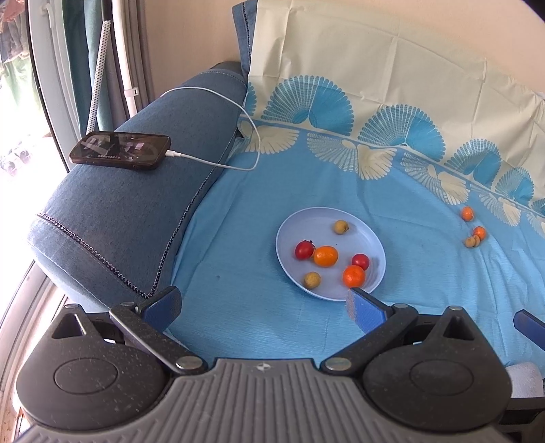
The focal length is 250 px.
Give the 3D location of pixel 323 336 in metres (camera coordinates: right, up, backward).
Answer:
(0.080, -0.153, -0.331)

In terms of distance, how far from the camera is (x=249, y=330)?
0.332 meters

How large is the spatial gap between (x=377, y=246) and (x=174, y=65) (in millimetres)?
946

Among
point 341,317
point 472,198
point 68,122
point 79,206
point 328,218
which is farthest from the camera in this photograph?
point 68,122

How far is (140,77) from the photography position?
0.761m

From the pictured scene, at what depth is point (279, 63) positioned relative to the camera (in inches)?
22.43

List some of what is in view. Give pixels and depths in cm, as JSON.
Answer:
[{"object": "plate", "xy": [371, 239], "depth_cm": 43.6}, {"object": "loose fruits", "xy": [474, 237], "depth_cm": 46.0}]

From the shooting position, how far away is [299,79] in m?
0.593

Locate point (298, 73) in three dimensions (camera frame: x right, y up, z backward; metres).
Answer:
(0.087, 0.412, -0.584)

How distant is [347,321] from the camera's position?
347 millimetres

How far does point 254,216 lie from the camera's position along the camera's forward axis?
0.472m

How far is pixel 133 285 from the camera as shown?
27.3 cm

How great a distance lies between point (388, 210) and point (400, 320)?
19.67 inches

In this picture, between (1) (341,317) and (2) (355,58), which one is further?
(2) (355,58)

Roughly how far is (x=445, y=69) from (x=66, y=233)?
2.949 feet

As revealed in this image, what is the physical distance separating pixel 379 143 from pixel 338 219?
337 mm

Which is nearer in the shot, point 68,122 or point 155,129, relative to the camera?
point 155,129

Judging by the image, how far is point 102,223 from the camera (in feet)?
0.832
